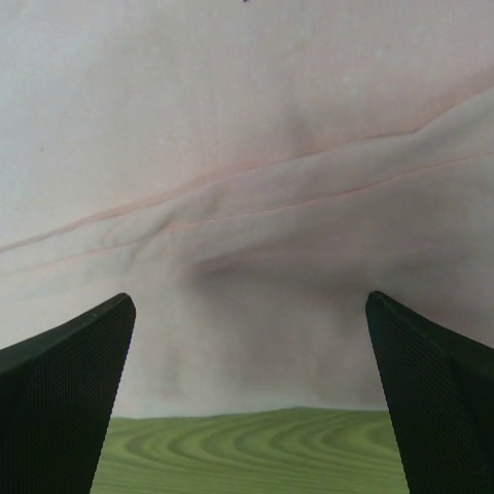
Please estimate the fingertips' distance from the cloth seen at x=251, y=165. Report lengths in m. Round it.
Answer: approx. 0.05 m
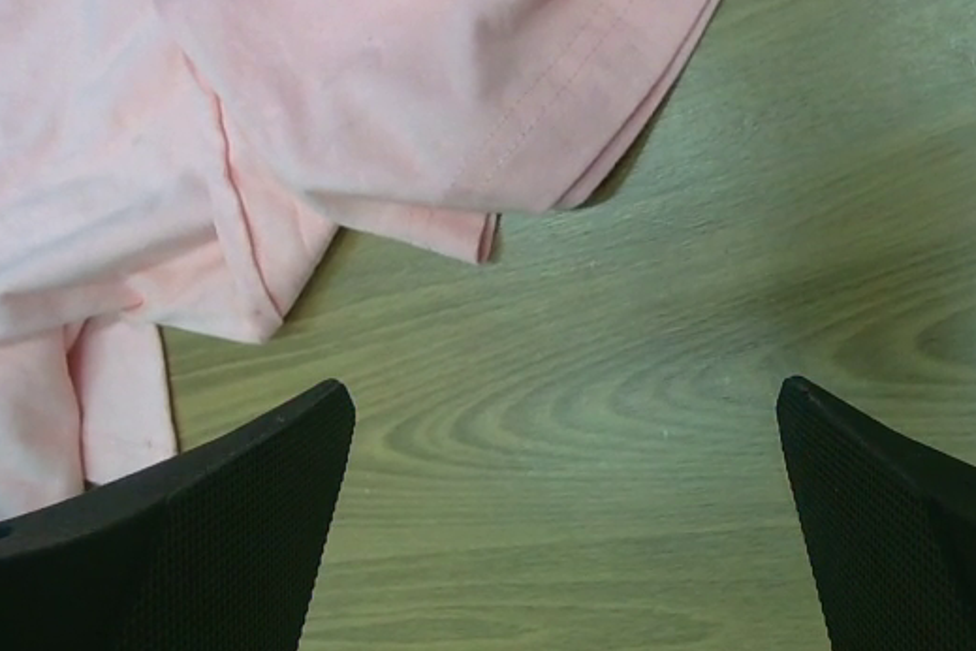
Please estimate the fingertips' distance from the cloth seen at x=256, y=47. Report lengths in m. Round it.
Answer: approx. 0.16 m
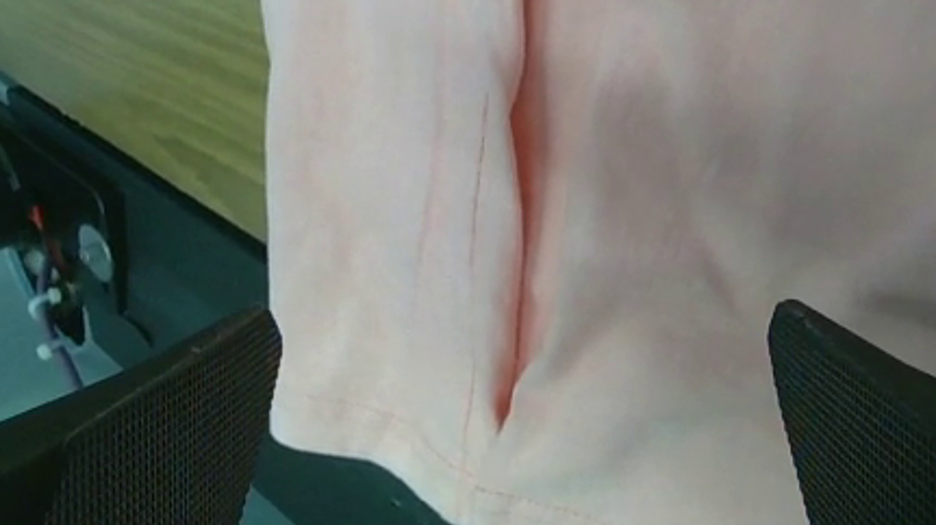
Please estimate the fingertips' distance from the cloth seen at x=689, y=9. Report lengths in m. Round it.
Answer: approx. 0.07 m
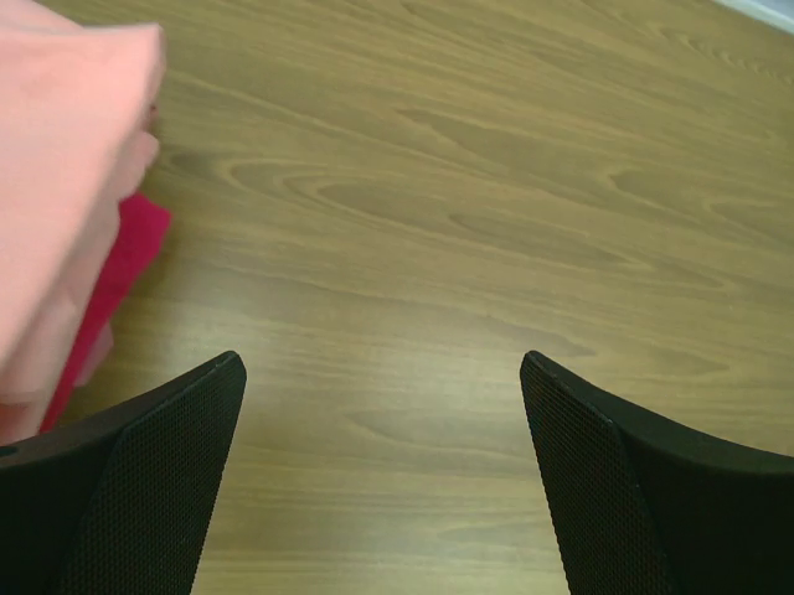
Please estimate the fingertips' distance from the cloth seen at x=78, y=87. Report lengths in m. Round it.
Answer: approx. 0.17 m
